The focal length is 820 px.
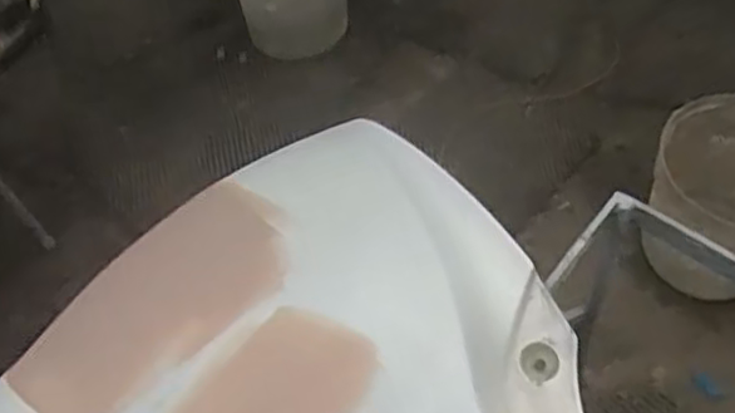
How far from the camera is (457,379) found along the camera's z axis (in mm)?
482

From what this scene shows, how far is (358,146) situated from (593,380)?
1.057 m

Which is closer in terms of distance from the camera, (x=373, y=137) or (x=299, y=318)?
(x=299, y=318)

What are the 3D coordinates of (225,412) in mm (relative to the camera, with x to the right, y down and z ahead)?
(-86, 125, 513)

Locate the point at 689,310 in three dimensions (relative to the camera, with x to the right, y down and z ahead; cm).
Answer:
(64.6, 20.9, 162.4)

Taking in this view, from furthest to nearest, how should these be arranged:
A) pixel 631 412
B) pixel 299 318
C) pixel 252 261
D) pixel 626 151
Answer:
1. pixel 626 151
2. pixel 631 412
3. pixel 252 261
4. pixel 299 318

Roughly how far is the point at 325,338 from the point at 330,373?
2.1 cm

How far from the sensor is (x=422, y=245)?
1.936ft

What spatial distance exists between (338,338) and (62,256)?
58.46 inches

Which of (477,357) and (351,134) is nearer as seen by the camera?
(477,357)

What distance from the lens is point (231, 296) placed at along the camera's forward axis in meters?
0.563

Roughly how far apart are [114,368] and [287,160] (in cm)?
24.0

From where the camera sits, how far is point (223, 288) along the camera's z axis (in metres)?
0.578

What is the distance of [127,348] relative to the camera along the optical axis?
0.585m

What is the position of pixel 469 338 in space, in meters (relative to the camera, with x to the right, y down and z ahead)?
(0.069, 0.088, 0.552)

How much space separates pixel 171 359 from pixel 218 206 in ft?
0.554

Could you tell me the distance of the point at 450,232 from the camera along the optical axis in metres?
0.591

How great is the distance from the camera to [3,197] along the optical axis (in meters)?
1.616

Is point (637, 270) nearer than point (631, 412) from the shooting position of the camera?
No

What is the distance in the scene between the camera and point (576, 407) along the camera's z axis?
53.0cm

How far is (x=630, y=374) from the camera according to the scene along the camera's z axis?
5.138 ft

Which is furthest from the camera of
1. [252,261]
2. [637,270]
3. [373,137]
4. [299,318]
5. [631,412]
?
[637,270]

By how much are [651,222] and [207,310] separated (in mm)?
333
